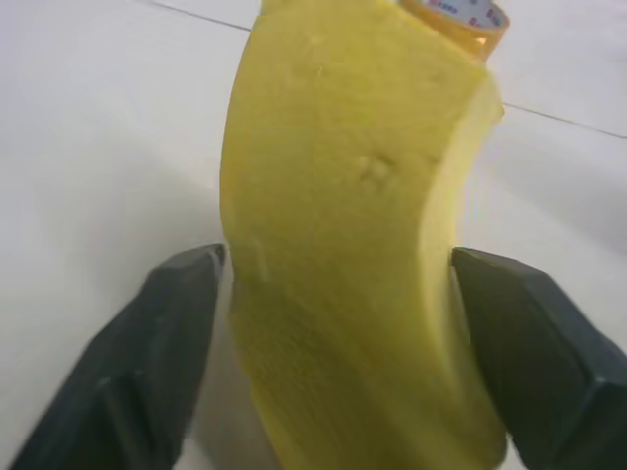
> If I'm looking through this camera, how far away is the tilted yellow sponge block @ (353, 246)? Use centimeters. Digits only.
7.1
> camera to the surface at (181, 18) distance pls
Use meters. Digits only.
0.240
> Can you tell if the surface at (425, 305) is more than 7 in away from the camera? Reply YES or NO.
NO
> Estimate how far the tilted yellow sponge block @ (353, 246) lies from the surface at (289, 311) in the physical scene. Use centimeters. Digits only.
2.0
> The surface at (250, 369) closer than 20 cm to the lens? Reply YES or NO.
YES
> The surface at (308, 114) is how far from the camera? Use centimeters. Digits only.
7.4
